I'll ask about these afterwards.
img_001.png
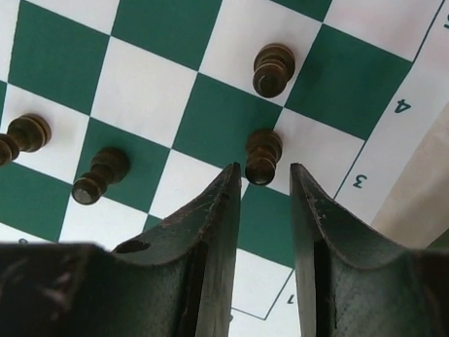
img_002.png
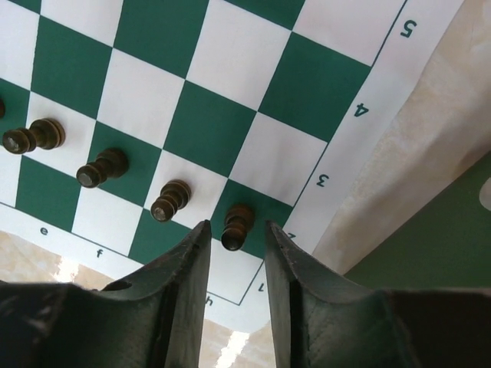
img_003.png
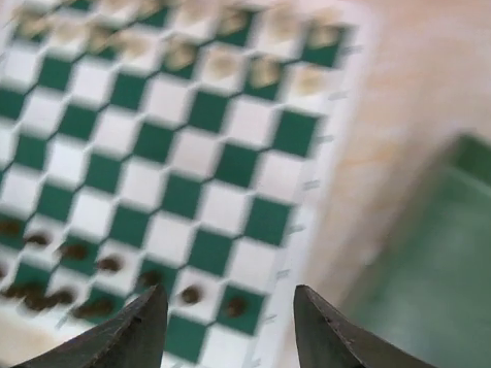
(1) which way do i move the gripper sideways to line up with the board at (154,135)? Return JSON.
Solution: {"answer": "left"}
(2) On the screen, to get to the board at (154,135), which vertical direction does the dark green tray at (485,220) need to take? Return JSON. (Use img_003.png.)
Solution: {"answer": "up"}
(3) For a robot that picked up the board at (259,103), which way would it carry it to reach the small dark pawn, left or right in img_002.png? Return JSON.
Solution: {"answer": "left"}
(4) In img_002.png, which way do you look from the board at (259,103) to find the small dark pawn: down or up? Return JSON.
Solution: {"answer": "down"}
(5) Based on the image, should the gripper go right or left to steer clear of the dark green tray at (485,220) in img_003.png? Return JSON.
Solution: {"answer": "left"}
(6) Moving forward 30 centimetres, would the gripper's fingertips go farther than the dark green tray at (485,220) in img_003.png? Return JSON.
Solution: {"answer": true}
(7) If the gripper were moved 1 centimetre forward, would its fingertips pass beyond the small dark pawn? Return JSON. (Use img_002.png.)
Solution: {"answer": false}
